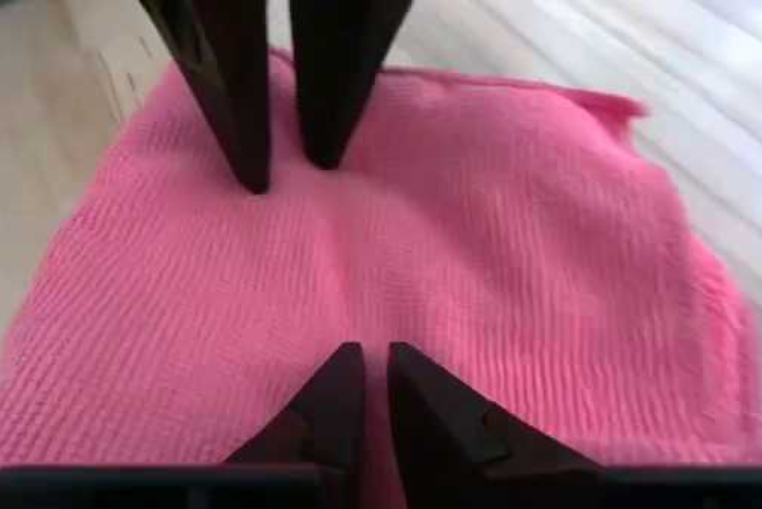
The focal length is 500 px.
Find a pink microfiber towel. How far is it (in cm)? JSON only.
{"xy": [492, 243], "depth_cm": 12.4}
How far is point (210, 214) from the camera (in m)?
0.132
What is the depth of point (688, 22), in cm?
21.5
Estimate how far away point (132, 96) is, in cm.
17.2
